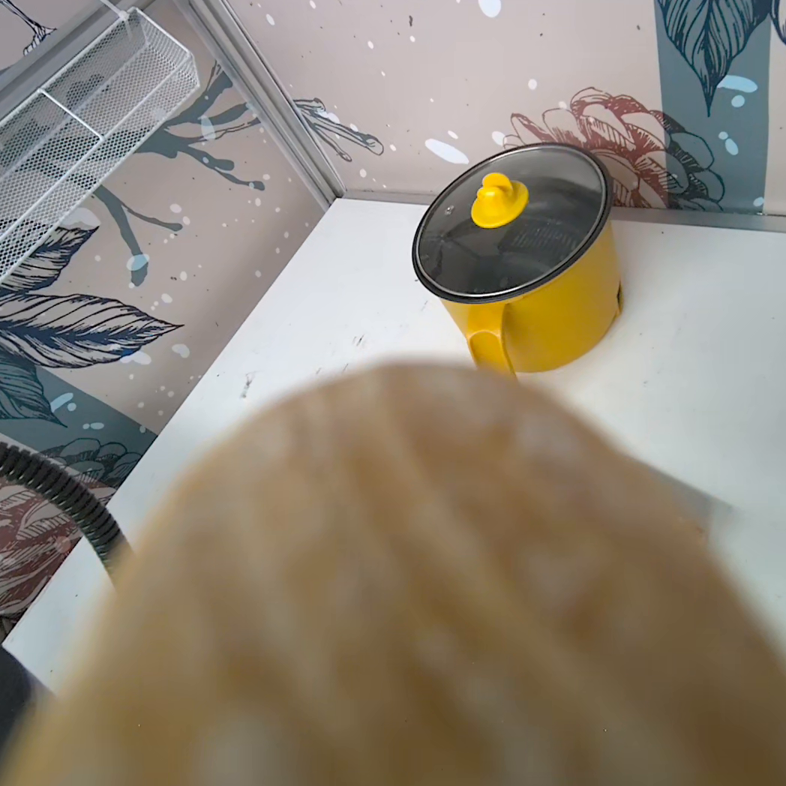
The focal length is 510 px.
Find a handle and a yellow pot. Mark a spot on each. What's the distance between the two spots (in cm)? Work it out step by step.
Handle: at (484, 319), depth: about 38.4 cm
Yellow pot: at (514, 253), depth: about 39.6 cm
Offset across the image: about 5.4 cm
Depth offset = 39.6 - 38.4 = 1.2 cm
Total distance = sqrt(offset across the image^2 + depth offset^2) = sqrt(5.4^2 + 1.2^2) = 5.5 cm
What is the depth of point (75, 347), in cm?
66.2
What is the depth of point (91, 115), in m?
0.585
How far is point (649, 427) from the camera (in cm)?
40.7
